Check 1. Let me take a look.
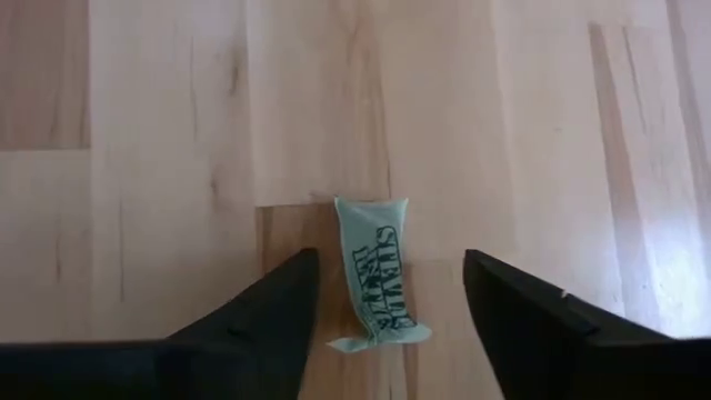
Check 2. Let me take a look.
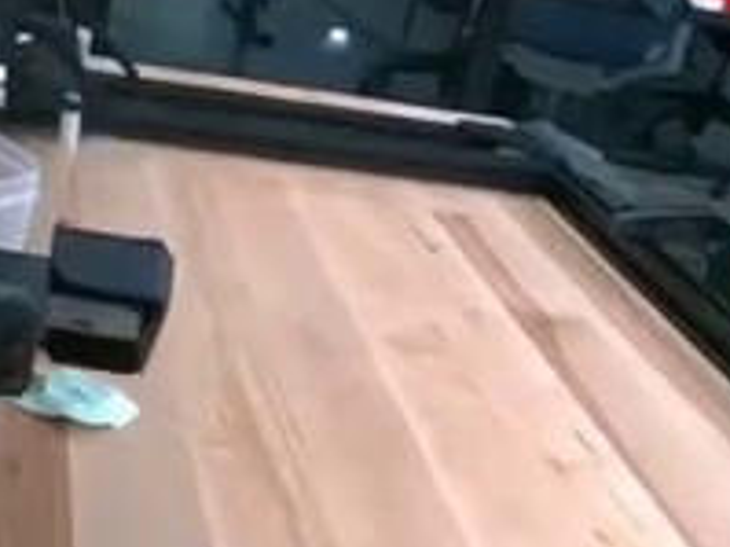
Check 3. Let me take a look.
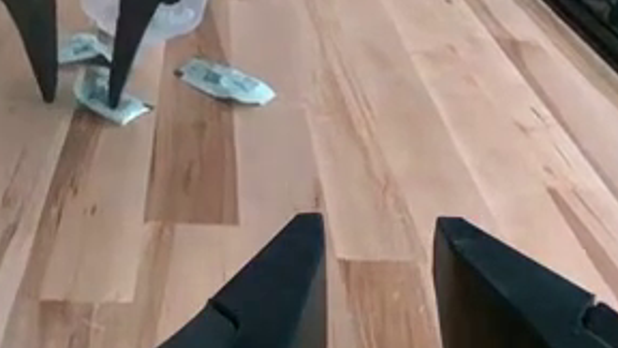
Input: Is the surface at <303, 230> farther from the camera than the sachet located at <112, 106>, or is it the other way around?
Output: the sachet located at <112, 106>
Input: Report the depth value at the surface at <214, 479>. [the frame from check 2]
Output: 40.0 cm
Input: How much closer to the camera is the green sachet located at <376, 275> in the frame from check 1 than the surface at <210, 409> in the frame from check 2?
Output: 33.7 cm
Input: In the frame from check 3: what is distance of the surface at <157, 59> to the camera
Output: 44.6 cm
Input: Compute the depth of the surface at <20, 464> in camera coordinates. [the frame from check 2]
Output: 38.0 cm
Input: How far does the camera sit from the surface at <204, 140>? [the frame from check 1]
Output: 10.7 cm
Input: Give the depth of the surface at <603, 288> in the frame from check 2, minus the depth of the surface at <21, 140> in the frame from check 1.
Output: 57.5 cm
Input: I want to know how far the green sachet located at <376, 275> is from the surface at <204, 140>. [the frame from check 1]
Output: 6.5 cm
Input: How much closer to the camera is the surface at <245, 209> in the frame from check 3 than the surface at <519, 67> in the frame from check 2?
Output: 297.9 cm
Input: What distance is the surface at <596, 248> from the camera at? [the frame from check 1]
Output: 13.4 cm
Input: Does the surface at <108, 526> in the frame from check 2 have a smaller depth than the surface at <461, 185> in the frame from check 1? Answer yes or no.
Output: no
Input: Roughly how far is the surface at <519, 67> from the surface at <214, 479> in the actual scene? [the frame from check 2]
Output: 301.5 cm
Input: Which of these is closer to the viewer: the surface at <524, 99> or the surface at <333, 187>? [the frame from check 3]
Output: the surface at <333, 187>
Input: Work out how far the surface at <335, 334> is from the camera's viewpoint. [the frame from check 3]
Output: 28.6 cm
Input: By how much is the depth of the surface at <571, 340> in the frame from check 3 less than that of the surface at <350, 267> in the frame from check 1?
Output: 4.3 cm
